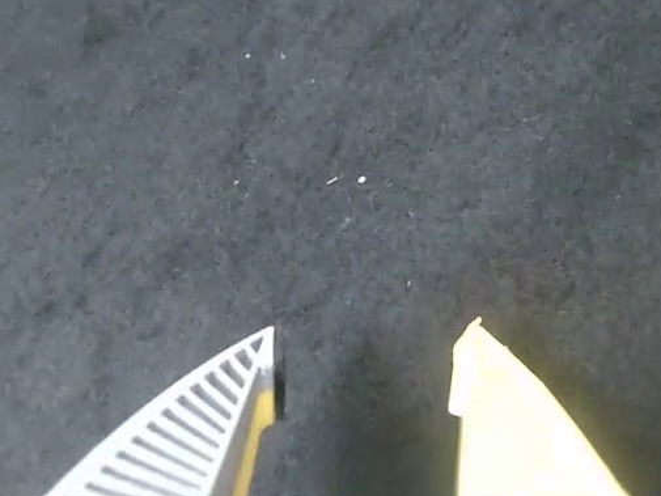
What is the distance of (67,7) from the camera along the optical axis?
0.18 m

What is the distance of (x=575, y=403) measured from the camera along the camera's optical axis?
140mm

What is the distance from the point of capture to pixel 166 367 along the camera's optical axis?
15.2 cm

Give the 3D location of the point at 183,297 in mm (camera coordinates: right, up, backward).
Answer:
(-39, -13, -156)

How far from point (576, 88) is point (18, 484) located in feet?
0.57

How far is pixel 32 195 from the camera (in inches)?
6.56

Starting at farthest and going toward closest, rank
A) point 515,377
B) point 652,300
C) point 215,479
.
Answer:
1. point 652,300
2. point 515,377
3. point 215,479

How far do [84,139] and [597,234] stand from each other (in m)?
0.14

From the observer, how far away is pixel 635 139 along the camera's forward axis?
0.15 m

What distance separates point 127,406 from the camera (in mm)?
151

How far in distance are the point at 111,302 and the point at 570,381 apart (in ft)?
0.38

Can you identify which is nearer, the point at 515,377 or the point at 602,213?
the point at 515,377

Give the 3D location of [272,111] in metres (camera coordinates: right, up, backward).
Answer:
(-0.016, 0.037, -0.164)

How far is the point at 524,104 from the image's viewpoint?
0.16 meters

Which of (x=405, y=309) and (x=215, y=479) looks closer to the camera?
(x=215, y=479)

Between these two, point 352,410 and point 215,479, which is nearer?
point 215,479

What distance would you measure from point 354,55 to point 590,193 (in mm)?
71

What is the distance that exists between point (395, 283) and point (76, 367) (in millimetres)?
86

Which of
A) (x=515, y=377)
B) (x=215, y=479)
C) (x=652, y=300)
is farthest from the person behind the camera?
(x=652, y=300)

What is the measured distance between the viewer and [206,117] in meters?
0.17

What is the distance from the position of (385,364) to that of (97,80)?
0.377 feet

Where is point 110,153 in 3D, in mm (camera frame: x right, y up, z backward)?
(-62, 27, -167)

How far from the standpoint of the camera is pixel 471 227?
5.93 inches
